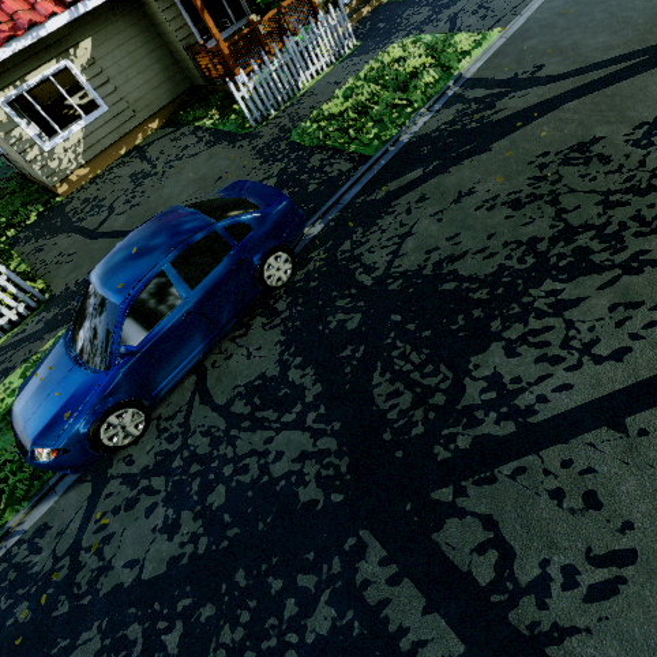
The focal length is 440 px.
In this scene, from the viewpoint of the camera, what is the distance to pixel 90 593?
4.80 meters

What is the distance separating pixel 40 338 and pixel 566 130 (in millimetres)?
9350

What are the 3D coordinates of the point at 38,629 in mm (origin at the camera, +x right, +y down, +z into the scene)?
(-2790, 2911, 4812)

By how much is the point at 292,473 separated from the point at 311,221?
4158mm

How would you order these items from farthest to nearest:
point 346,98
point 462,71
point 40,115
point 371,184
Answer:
point 40,115 > point 346,98 > point 462,71 > point 371,184

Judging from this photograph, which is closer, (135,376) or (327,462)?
(327,462)

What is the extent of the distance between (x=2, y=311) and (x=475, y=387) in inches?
342

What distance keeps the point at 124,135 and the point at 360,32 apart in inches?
291

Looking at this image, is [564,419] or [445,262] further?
[445,262]

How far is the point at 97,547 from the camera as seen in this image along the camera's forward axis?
201 inches

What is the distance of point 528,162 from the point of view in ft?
19.3

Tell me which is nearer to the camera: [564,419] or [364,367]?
[564,419]

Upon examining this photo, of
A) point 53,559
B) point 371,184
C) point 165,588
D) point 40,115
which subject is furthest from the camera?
point 40,115

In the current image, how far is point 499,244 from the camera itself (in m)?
5.20

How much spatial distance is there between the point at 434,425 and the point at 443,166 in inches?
172

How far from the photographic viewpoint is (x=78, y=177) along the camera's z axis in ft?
41.0

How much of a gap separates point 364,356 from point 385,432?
1.00m

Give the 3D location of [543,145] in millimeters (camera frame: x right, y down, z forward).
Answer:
(3183, -2715, 5975)

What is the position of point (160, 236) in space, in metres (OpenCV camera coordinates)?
(-2.11, -1.20, 5.74)

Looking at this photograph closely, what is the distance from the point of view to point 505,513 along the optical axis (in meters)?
3.52

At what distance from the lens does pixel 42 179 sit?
12.2 meters

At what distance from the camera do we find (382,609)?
3.53 meters

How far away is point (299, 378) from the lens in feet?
17.4
